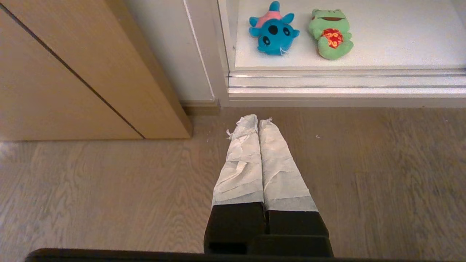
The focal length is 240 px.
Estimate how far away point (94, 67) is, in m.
0.472
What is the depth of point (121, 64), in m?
0.461
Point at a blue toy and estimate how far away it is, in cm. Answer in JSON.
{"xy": [275, 33], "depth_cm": 78.7}
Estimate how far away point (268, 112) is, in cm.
85.0
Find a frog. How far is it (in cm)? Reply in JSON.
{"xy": [329, 24], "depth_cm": 77.4}
